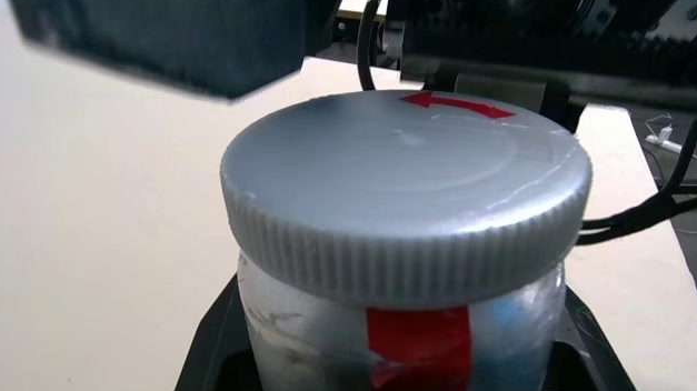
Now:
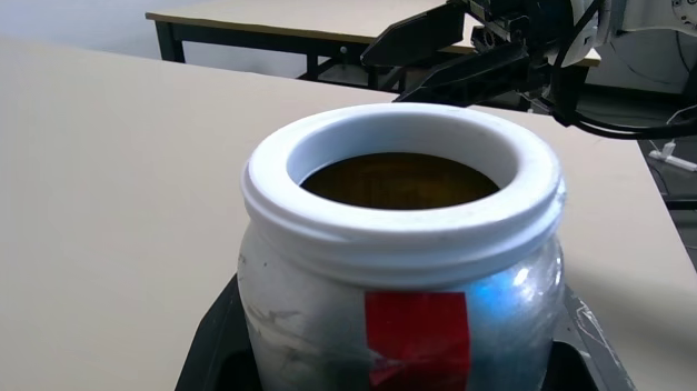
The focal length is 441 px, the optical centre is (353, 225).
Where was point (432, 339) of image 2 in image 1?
on the gripper
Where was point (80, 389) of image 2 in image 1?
[81, 360]
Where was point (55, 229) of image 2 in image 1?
[52, 204]
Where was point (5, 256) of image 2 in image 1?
[2, 230]
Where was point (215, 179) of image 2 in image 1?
[211, 156]
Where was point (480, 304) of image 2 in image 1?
moved
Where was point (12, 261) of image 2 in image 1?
[10, 235]
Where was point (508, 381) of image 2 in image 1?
on the gripper
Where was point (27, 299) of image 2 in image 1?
[26, 273]
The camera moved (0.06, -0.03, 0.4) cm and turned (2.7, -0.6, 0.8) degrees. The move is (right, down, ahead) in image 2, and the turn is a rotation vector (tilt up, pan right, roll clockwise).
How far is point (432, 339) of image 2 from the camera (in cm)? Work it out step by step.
In image 1: it moves with the camera, so can't triangulate
Estimated depth ≈ 6.6 cm
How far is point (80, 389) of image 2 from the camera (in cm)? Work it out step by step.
In image 1: (81, 360)
Lens distortion: small
Corrected for the turn = (81, 360) rotated by (-2.7, 0.6, -0.8) degrees = (85, 386)
Shift in x = 85 - 80 = 5 px, too small to triangulate
Estimated depth ≈ 21.8 cm
